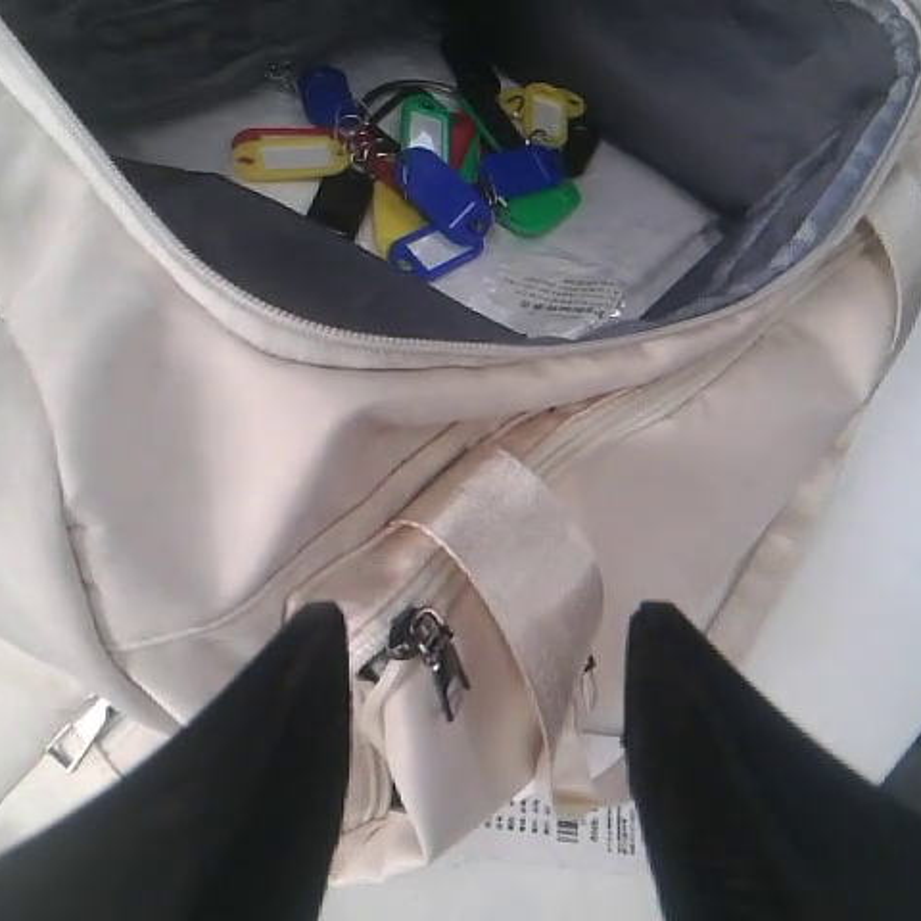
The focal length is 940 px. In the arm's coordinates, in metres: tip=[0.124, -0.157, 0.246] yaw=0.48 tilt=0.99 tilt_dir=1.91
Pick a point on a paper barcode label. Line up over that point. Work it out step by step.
Paper barcode label: at (566, 831)
Spot straight below the gripper: below the picture
Error right in the picture ≈ 0.085 m
Error up in the picture ≈ 0.033 m
Picture right, in the arm's axes = (cos(yaw), sin(yaw)) = (cos(0.48), sin(0.48)) = (0.887, 0.462)
Picture up, in the arm's axes = (-sin(yaw), cos(yaw)) = (-0.462, 0.887)
Move = error right × picture right + error up × picture up = 0.085 × (0.887, 0.462) + 0.033 × (-0.462, 0.887) = (0.060, 0.069) m
New position = tip + move = (0.124, -0.157) + (0.060, 0.069) = (0.184, -0.088) m
Length of the move = √(0.060² + 0.069²) = 0.091 m
Already lined up (within 0.02 m)? 0.091 ≥ 0.02, so no
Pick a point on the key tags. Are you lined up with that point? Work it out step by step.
Key tags: at (438, 167)
Spot straight below the gripper: below the picture
Error right in the picture ≈ 0.012 m
Error up in the picture ≈ 0.260 m
Picture right, in the arm's axes = (cos(yaw), sin(yaw)) = (cos(0.48), sin(0.48)) = (0.887, 0.462)
Picture up, in the arm's axes = (-sin(yaw), cos(yaw)) = (-0.462, 0.887)
Move = error right × picture right + error up × picture up = 0.012 × (0.887, 0.462) + 0.260 × (-0.462, 0.887) = (-0.109, 0.236) m
New position = tip + move = (0.124, -0.157) + (-0.109, 0.236) = (0.015, 0.079) m
Length of the move = √((-0.109)² + 0.236²) = 0.260 m
Lined up (within 0.02 m)? 0.260 ≥ 0.02, so no
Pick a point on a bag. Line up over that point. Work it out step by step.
Bag: at (213, 442)
Spot straight below the gripper: below the picture
Error right in the picture ≈ -0.044 m
Error up in the picture ≈ 0.062 m
Picture right, in the arm's axes = (cos(yaw), sin(yaw)) = (cos(0.48), sin(0.48)) = (0.887, 0.462)
Picture up, in the arm's axes = (-sin(yaw), cos(yaw)) = (-0.462, 0.887)
Move = error right × picture right + error up × picture up = -0.044 × (0.887, 0.462) + 0.062 × (-0.462, 0.887) = (-0.068, 0.035) m
New position = tip + move = (0.124, -0.157) + (-0.068, 0.035) = (0.056, -0.122) m
Length of the move = √((-0.068)² + 0.035²) = 0.076 m
Already lined up (within 0.02 m)? 0.076 ≥ 0.02, so no
